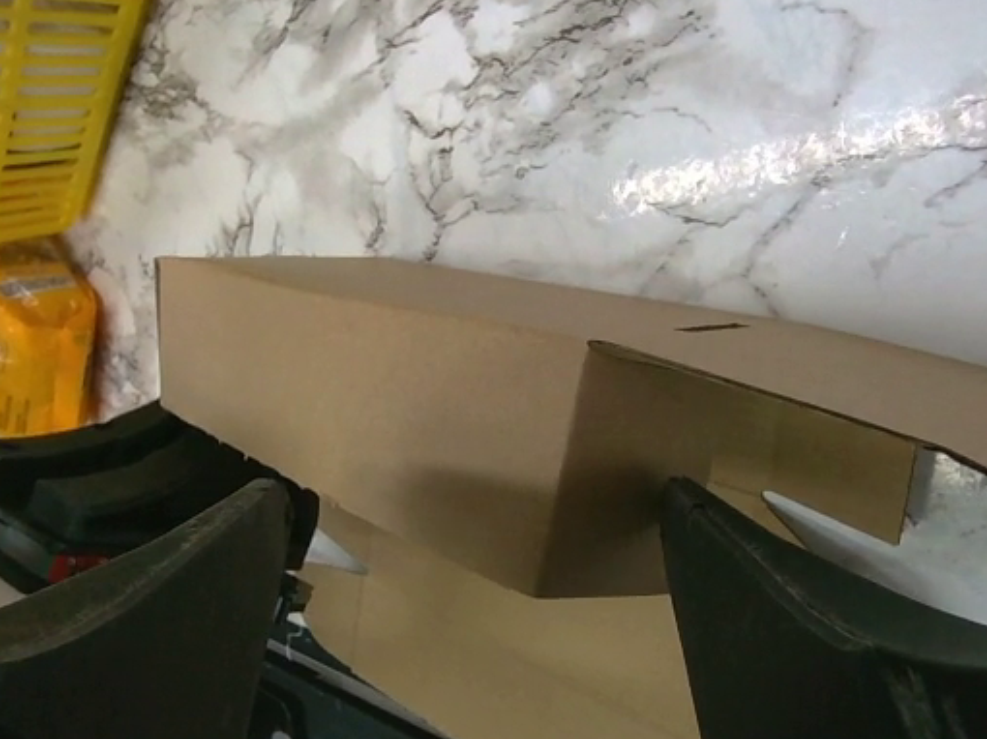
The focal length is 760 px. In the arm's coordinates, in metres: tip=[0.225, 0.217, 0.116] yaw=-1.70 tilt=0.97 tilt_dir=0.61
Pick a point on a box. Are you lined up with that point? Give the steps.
Box: pixel (500, 422)
Spot straight below the gripper: (471, 497)
Offset right in the picture: about 0.006 m
Offset up in the picture: about 0.016 m
Picture right, in the arm's axes = (cos(yaw), sin(yaw)) = (cos(-1.70), sin(-1.70)) = (-0.129, -0.992)
Picture up, in the arm's axes = (-sin(yaw), cos(yaw)) = (0.992, -0.129)
Move = offset right * picture right + offset up * picture up = 0.006 * (-0.129, -0.992) + 0.016 * (0.992, -0.129) = (0.015, -0.008) m
Target = tip + move = (0.225, 0.217) + (0.015, -0.008) = (0.240, 0.209) m
Length of the move = sqrt(0.015^2 + (-0.008)^2) = 0.017 m
Lined up (within 0.02 m)? 0.017 < 0.02, so yes
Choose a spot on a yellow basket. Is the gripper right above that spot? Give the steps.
Yellow basket: pixel (8, 26)
Spot straight below the gripper: (471, 497)
Offset right in the picture: about -0.338 m
Offset up in the picture: about 0.152 m
Picture right, in the arm's axes = (cos(yaw), sin(yaw)) = (cos(-1.70), sin(-1.70)) = (-0.129, -0.992)
Picture up, in the arm's axes = (-sin(yaw), cos(yaw)) = (0.992, -0.129)
Move = offset right * picture right + offset up * picture up = -0.338 * (-0.129, -0.992) + 0.152 * (0.992, -0.129) = (0.194, 0.316) m
Target = tip + move = (0.225, 0.217) + (0.194, 0.316) = (0.419, 0.533) m
Length of the move = sqrt(0.194^2 + 0.316^2) = 0.371 m
Lined up (within 0.02 m)? 0.371 >= 0.02, so no
